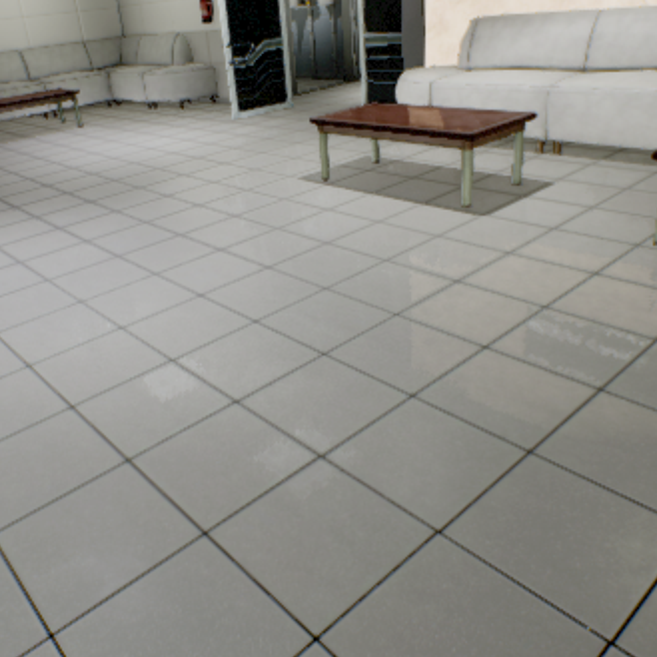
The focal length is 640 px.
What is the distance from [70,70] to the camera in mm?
10771

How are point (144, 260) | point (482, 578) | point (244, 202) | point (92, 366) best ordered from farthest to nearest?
point (244, 202) > point (144, 260) > point (92, 366) > point (482, 578)

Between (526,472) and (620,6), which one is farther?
(620,6)

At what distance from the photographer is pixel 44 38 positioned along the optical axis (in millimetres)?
10558

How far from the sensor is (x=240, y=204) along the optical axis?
507cm

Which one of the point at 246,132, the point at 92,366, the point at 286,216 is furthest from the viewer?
the point at 246,132

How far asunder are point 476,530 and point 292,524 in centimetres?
55

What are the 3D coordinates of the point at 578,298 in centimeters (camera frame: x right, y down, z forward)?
(121, -16, 326)

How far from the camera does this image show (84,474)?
7.45 ft

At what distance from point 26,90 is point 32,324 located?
27.0 ft

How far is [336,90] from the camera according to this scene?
33.9ft

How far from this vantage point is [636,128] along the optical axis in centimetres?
506

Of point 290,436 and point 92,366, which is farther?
point 92,366

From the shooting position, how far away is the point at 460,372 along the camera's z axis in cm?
274

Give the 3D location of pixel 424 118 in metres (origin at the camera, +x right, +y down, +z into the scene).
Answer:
(0.71, -1.62, 4.87)

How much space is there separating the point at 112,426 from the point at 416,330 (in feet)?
4.72

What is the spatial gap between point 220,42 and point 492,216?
701 cm

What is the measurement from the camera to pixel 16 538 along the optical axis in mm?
2015

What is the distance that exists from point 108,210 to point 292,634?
4298 millimetres

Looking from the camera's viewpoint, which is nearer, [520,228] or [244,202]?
[520,228]

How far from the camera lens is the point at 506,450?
229 centimetres

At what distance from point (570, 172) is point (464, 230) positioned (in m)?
1.54

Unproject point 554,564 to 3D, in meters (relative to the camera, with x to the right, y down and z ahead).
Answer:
(0.61, 0.64, 1.87)
